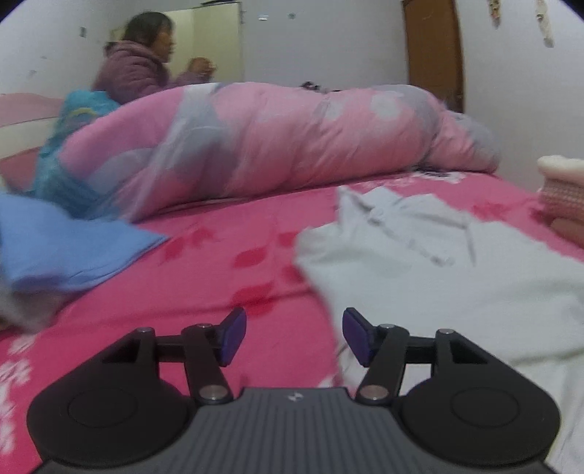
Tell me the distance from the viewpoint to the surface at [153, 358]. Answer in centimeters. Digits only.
7.5
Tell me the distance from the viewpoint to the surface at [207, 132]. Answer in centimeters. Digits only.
44.9
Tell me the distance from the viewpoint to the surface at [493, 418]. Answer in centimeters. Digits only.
4.1
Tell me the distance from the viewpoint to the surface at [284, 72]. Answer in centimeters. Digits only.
201.0
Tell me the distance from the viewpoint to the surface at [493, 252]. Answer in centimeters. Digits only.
28.8
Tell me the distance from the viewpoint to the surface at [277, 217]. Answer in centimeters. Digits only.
46.0
